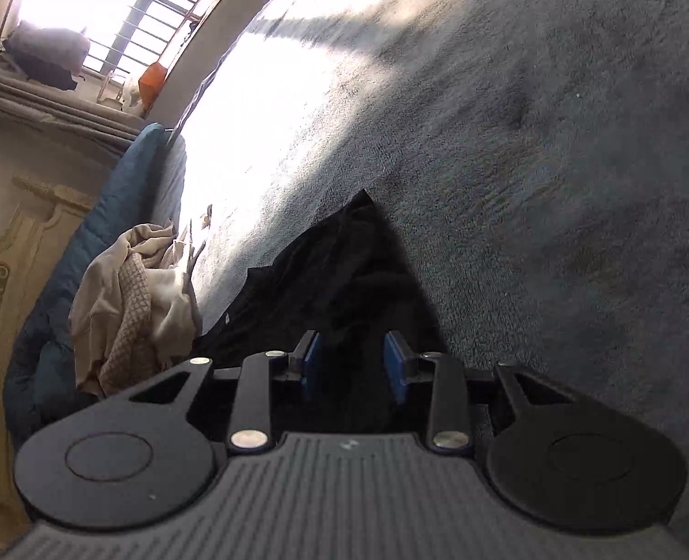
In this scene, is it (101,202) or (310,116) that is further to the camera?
(101,202)

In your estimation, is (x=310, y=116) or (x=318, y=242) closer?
(x=318, y=242)

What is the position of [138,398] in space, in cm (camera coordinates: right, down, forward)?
(-4.6, 2.7, 6.5)

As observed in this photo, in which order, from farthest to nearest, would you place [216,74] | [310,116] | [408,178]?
[216,74], [310,116], [408,178]

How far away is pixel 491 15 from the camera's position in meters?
0.228

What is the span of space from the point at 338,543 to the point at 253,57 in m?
0.906

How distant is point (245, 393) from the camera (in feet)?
0.237

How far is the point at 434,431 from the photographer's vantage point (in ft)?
0.193

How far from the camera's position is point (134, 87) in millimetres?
1638

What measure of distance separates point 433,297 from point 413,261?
0.110 ft

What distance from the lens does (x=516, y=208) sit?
194 millimetres

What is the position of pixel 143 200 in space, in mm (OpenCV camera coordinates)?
(-688, -259, 1013)

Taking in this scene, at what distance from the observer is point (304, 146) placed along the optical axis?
394 mm

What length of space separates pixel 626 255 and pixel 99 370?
760mm

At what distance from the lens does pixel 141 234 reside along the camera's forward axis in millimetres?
689

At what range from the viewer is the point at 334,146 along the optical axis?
349 millimetres

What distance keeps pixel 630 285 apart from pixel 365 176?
0.770 ft

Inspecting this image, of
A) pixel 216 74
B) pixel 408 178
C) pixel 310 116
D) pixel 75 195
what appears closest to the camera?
pixel 408 178

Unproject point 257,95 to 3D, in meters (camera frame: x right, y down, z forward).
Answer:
(-0.166, -0.345, 0.571)

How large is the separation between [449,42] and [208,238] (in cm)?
46.0

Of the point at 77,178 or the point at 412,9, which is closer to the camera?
the point at 412,9

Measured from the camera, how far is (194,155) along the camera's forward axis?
78.8 centimetres

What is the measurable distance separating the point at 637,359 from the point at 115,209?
4.123ft
